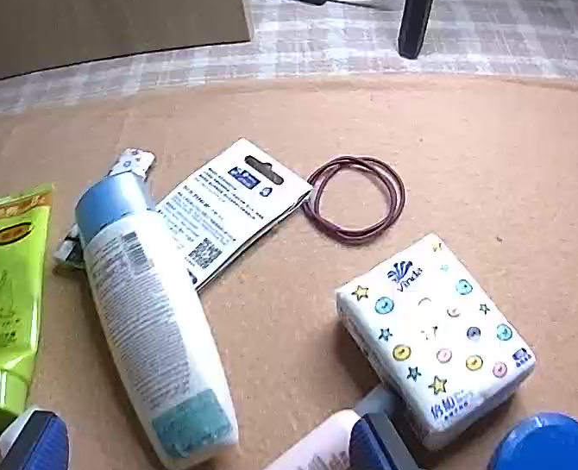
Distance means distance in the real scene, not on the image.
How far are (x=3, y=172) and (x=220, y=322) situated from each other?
202mm

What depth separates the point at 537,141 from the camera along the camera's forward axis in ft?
0.941

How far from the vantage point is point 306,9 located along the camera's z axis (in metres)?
0.387

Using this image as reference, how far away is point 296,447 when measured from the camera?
19.4 cm

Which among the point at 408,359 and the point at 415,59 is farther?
the point at 415,59

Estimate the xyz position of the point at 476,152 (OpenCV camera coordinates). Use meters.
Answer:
(0.106, -0.047, 0.287)

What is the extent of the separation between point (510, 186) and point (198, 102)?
0.643ft

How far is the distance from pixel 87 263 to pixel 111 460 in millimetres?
94

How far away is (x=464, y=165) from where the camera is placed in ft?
0.924

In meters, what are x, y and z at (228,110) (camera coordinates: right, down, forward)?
(-0.036, -0.078, 0.326)

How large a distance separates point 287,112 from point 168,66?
0.359ft

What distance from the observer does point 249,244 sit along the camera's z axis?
0.265 metres

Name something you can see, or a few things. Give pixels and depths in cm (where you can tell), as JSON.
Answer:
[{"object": "green tube", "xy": [10, 303], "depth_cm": 25.1}, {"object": "printed card", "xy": [230, 212], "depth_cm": 27.2}, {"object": "patterned tissue pack", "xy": [437, 341], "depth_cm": 19.9}, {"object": "brown hair tie", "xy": [355, 195]}]

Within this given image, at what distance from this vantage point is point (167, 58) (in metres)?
0.373

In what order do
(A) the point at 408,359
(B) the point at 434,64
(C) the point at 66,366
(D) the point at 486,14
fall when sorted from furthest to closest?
1. (D) the point at 486,14
2. (B) the point at 434,64
3. (C) the point at 66,366
4. (A) the point at 408,359

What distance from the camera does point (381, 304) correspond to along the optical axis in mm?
211

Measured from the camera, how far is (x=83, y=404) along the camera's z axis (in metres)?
0.229

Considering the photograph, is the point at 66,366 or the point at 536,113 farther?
the point at 536,113
